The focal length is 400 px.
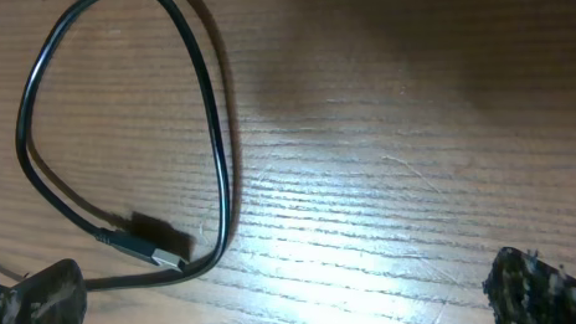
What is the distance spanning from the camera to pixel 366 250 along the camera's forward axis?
160 millimetres

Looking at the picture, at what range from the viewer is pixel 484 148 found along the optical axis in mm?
141

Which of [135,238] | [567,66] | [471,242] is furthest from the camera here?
[135,238]

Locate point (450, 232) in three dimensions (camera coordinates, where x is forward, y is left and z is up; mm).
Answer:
(151, -60, -26)

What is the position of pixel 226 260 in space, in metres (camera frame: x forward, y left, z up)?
(0.176, 0.027, -0.043)

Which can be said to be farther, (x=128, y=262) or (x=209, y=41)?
(x=128, y=262)

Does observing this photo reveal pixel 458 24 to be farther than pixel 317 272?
No

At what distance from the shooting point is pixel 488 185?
14.4 centimetres

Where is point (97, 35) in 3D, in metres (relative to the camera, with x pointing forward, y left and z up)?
(0.164, 0.080, 0.053)

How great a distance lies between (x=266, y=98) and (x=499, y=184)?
89mm

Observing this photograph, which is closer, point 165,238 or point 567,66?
point 567,66

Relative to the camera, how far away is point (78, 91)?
0.17 m

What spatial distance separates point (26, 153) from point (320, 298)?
152 mm

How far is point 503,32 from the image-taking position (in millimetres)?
131

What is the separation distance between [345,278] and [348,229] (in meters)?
0.02

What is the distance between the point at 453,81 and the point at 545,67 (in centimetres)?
2.8

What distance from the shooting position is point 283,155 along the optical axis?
15.8 cm

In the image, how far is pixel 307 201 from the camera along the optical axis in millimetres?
161

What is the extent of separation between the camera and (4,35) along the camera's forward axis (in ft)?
0.57

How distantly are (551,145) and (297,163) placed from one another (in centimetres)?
8.7

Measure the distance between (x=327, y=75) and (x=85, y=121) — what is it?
10.9 cm

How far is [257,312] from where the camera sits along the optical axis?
0.18 metres

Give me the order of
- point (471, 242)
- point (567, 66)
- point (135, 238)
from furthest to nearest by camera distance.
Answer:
point (135, 238) → point (471, 242) → point (567, 66)
